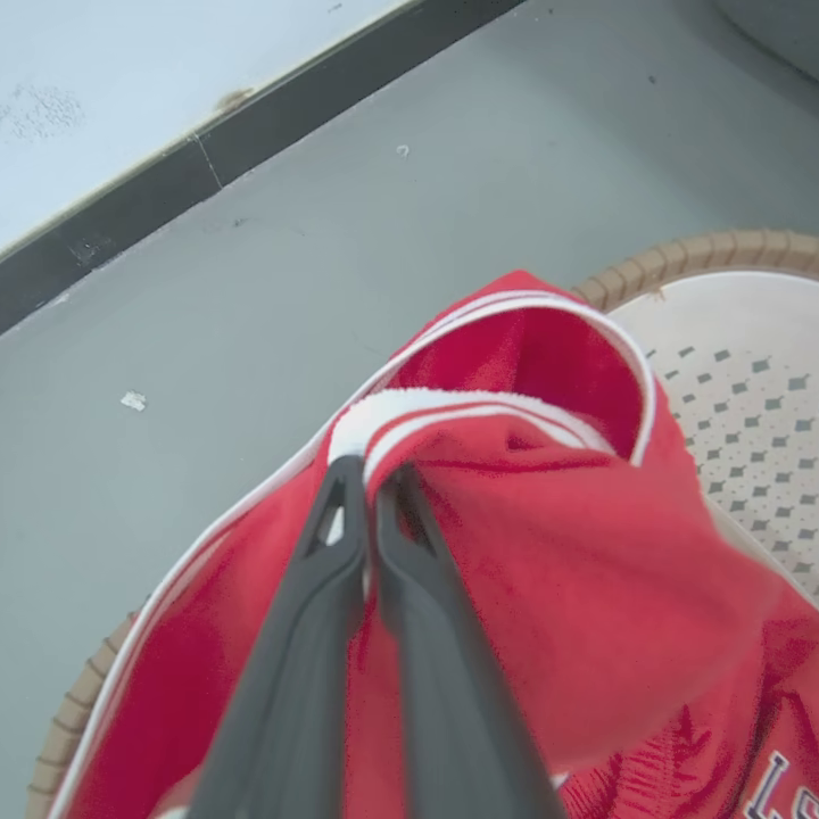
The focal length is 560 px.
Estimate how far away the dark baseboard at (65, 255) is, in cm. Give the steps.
Physical size: about 4.0 cm
Edges: (47, 227), (81, 279)
Size in the image = sqrt((81 - 47)^2 + (279 - 227)^2) = 62 px
Distance from the camera = focal length * physical size / size in the image = 560 * 4.0 / 62 = 36.1 cm
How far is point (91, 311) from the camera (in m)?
0.37
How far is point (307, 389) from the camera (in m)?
0.33
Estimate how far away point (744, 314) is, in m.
0.18
